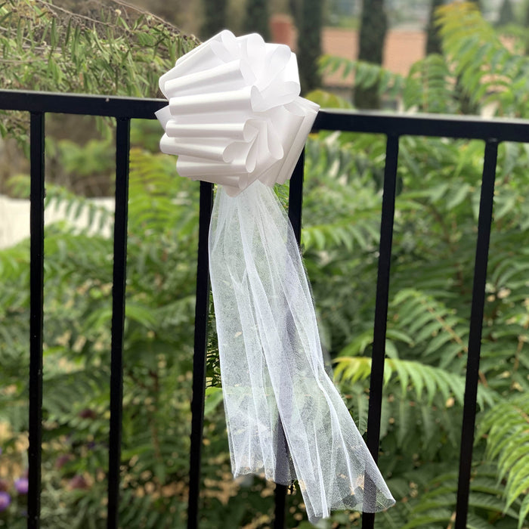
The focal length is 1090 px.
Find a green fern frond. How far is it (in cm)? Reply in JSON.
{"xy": [406, 378], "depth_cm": 197.7}
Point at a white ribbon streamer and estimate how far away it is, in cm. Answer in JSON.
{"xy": [263, 273], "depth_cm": 138.7}
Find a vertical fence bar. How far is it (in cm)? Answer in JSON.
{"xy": [298, 233], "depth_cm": 147.1}
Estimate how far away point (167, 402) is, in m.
2.894
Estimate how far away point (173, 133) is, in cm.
134.6
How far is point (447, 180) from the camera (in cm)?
256.4
